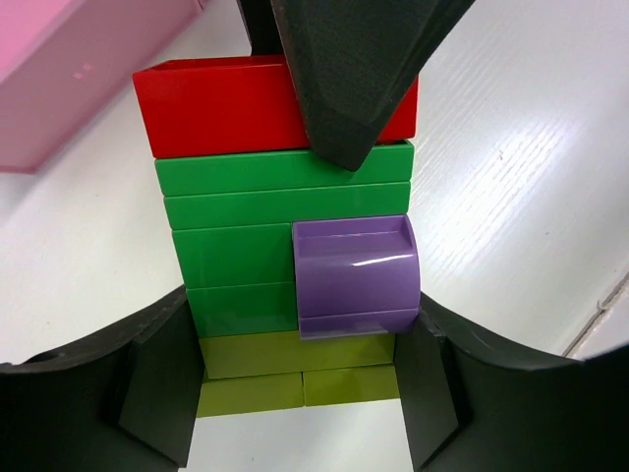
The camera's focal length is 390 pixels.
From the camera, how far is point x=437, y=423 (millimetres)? About 87 millimetres
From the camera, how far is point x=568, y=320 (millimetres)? About 266 millimetres
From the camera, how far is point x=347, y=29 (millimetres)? About 72 millimetres
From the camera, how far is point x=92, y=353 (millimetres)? About 77 millimetres
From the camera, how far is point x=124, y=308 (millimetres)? About 249 millimetres
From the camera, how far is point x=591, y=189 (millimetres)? About 258 millimetres
